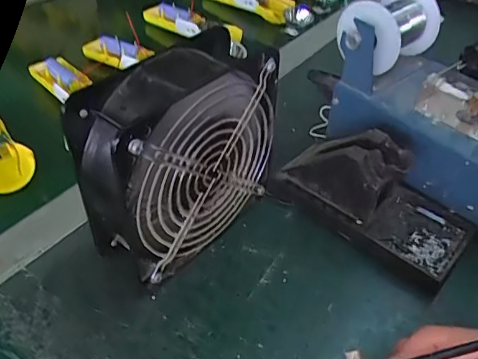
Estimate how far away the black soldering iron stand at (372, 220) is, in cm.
40.0
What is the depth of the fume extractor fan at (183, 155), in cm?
36.5
